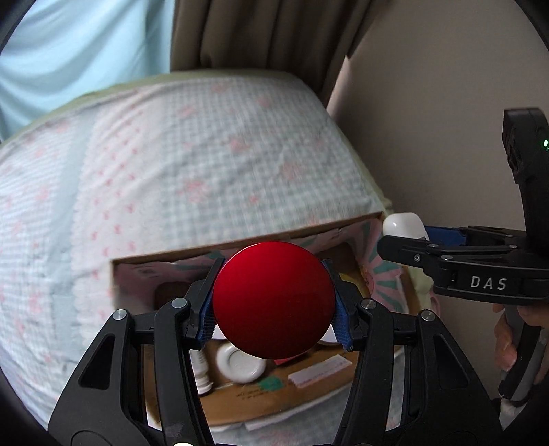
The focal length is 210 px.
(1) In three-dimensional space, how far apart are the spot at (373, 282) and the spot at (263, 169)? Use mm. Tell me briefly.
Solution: As the crow flies, the spot at (373, 282) to the spot at (263, 169) is 254 mm.
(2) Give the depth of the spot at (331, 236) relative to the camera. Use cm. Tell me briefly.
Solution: In this image, the depth of the spot at (331, 236) is roughly 24.8 cm.
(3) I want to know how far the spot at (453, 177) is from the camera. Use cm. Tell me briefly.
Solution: The distance between the lens and the spot at (453, 177) is 36.8 cm.
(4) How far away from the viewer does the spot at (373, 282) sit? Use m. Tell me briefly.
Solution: The z-distance from the camera to the spot at (373, 282) is 0.270 m.
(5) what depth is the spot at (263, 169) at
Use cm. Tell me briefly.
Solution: The distance between the lens and the spot at (263, 169) is 35.9 cm.
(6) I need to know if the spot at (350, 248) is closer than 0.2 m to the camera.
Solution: Nope
